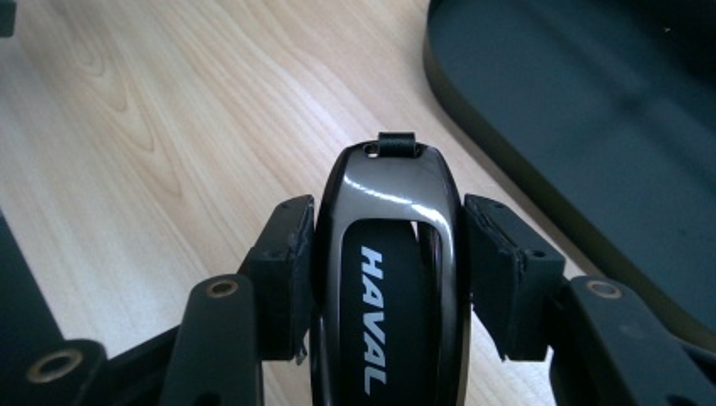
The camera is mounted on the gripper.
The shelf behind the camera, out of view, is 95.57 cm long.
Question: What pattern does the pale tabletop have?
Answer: The tabletop has a light wood grain pattern.

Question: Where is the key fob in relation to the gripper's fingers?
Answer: The key fob is between the gripper's two fingers.

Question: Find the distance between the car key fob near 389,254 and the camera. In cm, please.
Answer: 8.5 cm

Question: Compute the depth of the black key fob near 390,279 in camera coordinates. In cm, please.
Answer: 8.4 cm

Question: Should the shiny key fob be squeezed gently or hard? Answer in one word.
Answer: Gently

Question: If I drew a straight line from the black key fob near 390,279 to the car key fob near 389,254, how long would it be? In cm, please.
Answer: 0.6 cm

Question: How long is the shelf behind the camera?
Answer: The shelf behind the camera is 95.57 cm long.

